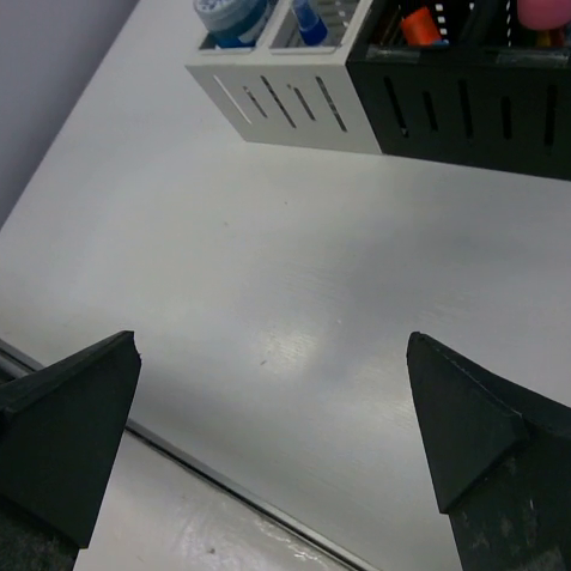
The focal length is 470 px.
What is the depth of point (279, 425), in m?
0.42
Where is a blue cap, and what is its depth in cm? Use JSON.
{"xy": [311, 26], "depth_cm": 41.4}
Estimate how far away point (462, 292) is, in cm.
40.0
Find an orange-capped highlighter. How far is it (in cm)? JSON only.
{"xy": [418, 26], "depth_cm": 40.5}
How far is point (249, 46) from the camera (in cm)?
45.5
